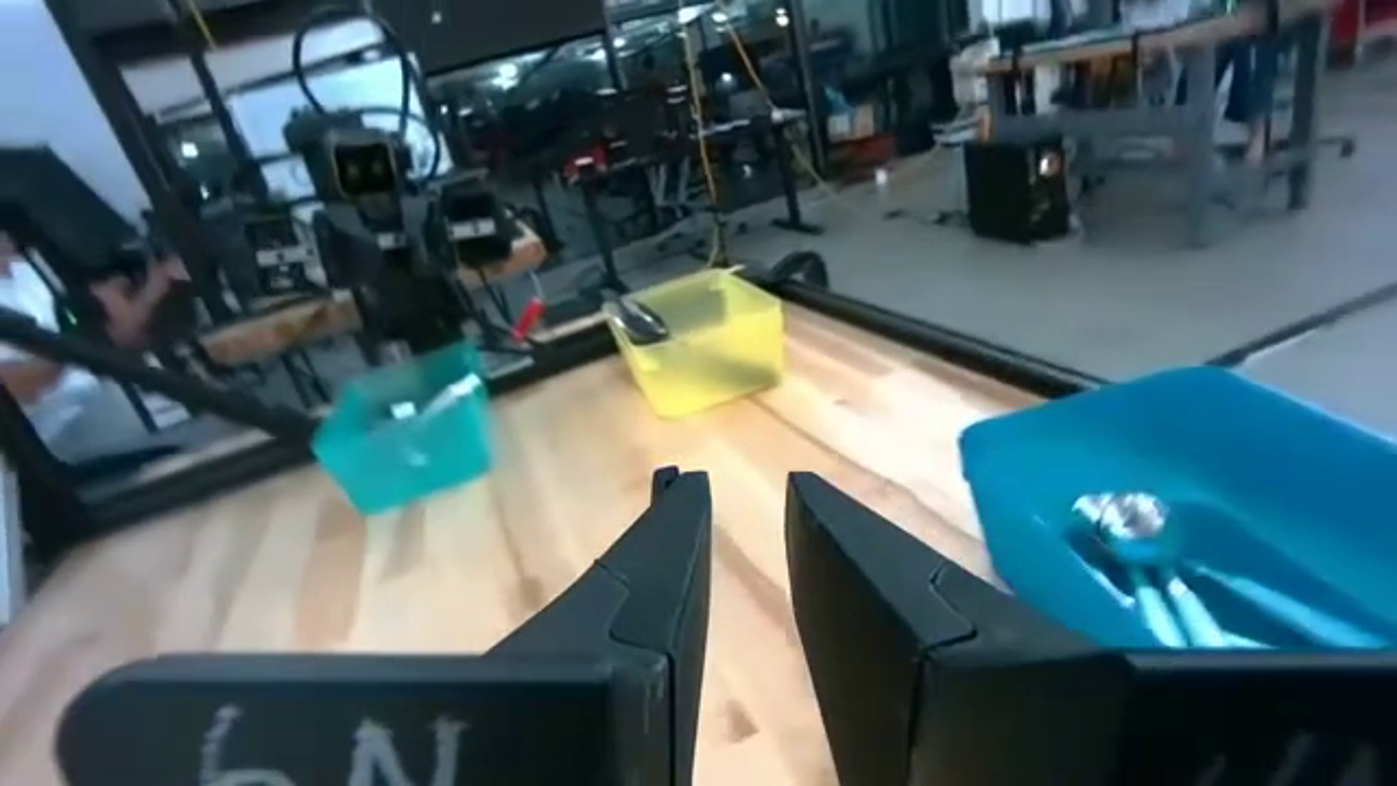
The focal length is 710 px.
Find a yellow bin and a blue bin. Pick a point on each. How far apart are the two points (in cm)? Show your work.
Yellow bin: at (721, 356), depth ≈ 49.5 cm
Blue bin: at (396, 459), depth ≈ 47.8 cm
Gap across the image ≈ 23.0 cm
Depth gap = 49.5 - 47.8 = 1.7 cm
Total distance = sqrt(gap across the image^2 + depth gap^2) = sqrt(23.0^2 + 1.7^2) = 23.1 cm
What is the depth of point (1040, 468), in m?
0.329
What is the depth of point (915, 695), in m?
0.064
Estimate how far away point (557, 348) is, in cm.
67.1
